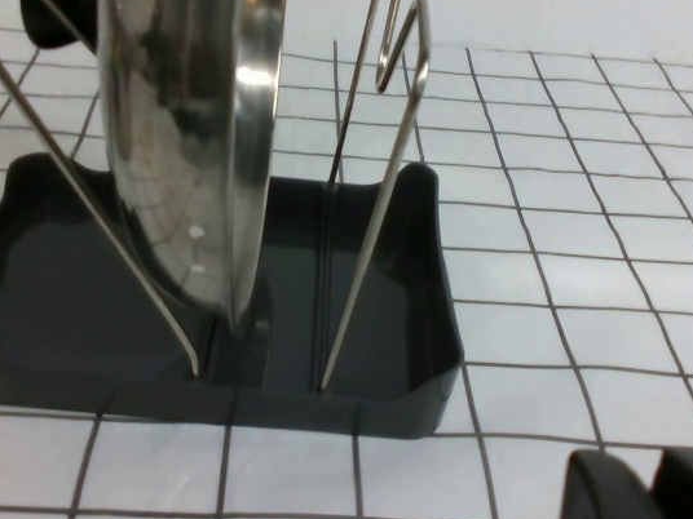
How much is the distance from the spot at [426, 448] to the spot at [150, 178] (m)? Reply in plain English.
Approximately 0.157 m.
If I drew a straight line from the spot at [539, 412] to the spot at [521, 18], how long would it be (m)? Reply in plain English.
The distance is about 0.330 m.
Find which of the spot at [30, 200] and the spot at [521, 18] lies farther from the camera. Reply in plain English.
My answer is the spot at [521, 18].
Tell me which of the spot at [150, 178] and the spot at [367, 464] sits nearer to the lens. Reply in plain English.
The spot at [150, 178] is the nearer one.
